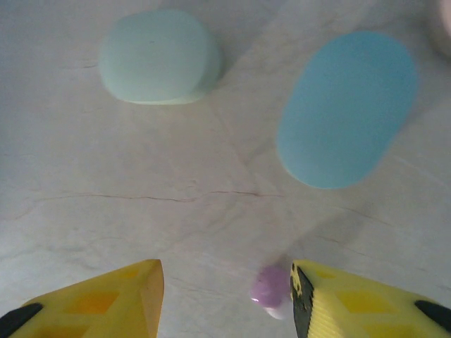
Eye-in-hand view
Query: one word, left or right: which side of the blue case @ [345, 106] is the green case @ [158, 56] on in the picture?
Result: Left.
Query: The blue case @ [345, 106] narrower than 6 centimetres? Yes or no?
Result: Yes.
